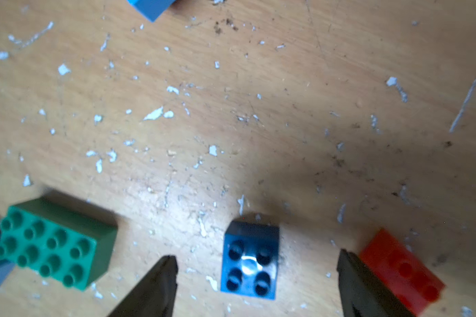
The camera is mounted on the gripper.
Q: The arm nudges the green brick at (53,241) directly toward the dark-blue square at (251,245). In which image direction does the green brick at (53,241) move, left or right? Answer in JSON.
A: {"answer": "right"}
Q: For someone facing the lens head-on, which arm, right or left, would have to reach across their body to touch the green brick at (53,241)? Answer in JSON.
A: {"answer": "left"}
